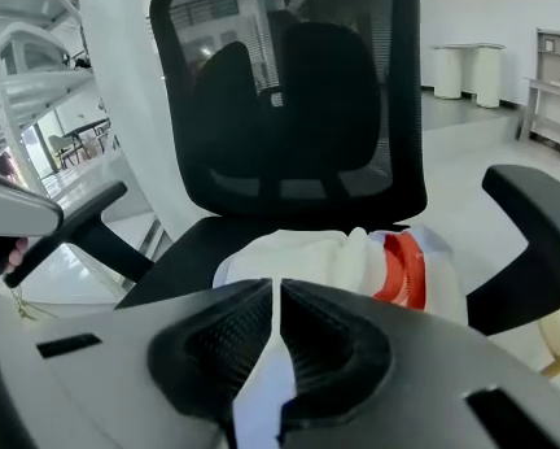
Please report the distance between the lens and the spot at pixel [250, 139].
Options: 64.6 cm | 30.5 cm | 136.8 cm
30.5 cm

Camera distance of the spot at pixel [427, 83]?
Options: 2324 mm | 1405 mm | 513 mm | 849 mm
2324 mm

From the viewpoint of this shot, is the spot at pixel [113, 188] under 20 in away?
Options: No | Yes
Yes

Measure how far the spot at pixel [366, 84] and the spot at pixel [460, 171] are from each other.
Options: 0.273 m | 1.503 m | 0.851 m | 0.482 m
1.503 m

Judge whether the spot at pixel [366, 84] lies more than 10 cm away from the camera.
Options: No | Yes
Yes

